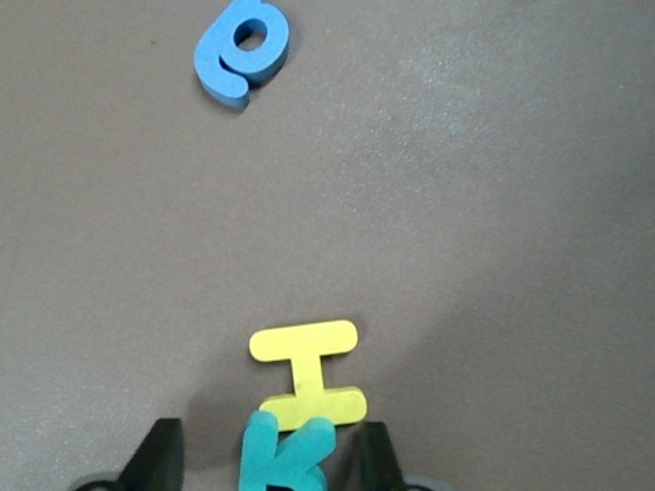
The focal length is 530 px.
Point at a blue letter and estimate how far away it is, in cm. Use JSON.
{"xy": [226, 70], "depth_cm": 16.9}
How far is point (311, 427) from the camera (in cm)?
14.7
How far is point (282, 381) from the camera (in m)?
0.160
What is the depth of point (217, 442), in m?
0.159
